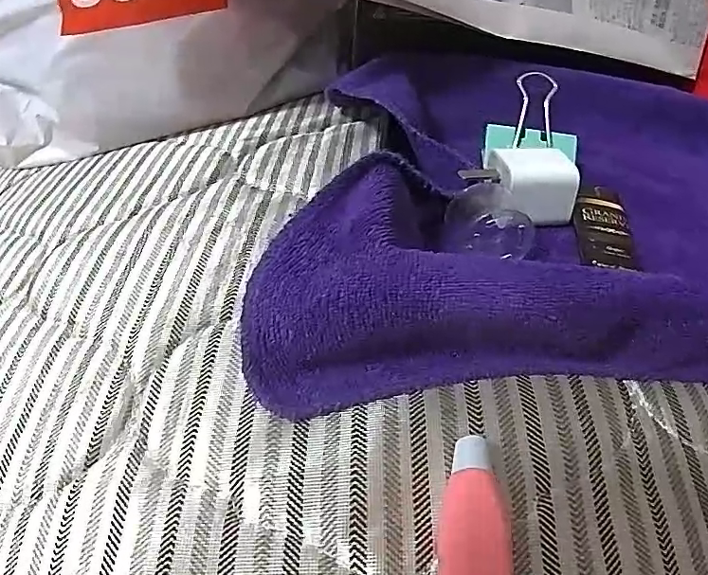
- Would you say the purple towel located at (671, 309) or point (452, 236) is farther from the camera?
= point (452, 236)
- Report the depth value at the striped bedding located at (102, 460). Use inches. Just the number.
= 5.9
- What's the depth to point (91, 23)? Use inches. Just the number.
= 9.8
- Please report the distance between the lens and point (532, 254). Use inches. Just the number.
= 8.2
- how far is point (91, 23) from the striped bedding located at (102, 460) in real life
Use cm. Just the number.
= 21.6
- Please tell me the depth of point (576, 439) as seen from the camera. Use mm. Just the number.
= 146
